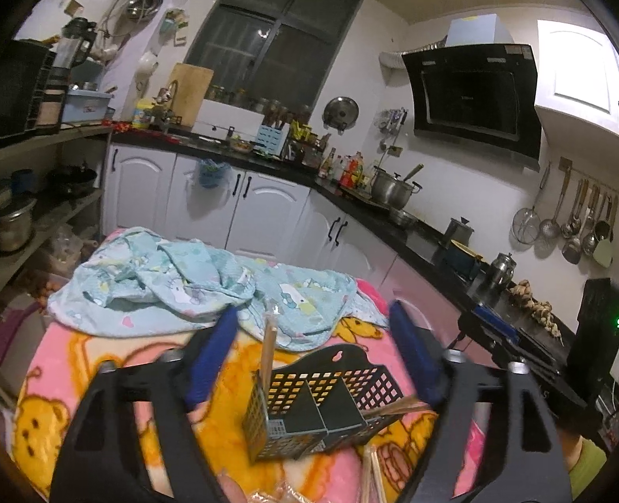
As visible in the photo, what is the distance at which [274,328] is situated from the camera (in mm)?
188

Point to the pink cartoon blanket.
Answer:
[59, 355]

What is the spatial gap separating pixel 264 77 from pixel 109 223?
156.3 centimetres

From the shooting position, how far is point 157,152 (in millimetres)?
1035

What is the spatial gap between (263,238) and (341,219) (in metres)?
0.590

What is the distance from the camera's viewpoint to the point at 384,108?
69.93 inches

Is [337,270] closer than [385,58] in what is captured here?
Yes

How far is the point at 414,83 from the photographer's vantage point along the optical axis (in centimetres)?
115.8

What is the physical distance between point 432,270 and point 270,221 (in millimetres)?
1051

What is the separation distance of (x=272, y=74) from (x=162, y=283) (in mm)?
1896

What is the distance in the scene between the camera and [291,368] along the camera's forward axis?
0.772ft

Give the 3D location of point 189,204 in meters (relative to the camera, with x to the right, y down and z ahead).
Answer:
(-0.684, -0.263, 1.247)

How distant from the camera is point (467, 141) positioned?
108.2cm

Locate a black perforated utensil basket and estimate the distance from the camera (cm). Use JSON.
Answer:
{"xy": [342, 383], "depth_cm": 26.7}

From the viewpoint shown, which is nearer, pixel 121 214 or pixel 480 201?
pixel 480 201

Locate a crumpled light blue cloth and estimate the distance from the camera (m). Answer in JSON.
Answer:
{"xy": [184, 288], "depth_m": 0.412}

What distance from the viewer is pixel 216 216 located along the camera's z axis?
1.342 m

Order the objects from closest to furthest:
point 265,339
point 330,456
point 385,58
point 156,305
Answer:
point 265,339
point 330,456
point 156,305
point 385,58

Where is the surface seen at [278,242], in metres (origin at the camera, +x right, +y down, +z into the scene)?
(-0.198, -0.059, 1.563)

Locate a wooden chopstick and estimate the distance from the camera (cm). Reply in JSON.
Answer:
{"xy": [269, 352], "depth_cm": 19.5}

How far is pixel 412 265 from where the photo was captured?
0.718 meters
